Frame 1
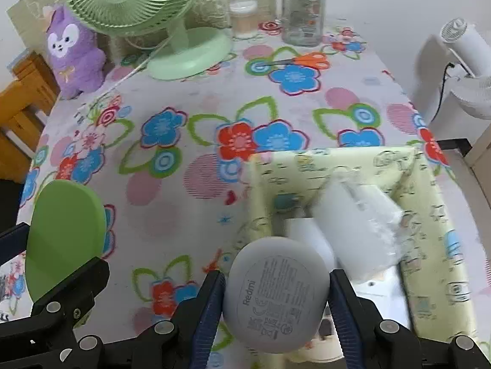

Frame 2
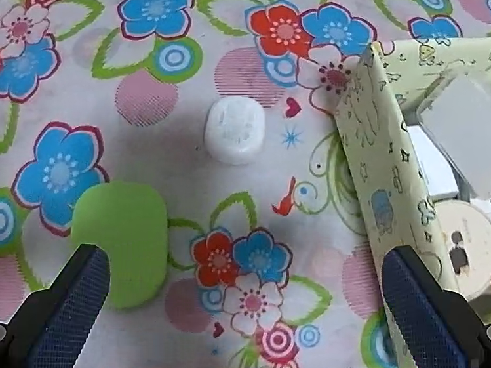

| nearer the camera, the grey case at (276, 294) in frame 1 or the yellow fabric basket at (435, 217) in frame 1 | the grey case |
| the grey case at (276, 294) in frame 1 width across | 43 millimetres |
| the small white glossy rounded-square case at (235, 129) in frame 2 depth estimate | 297 millimetres |
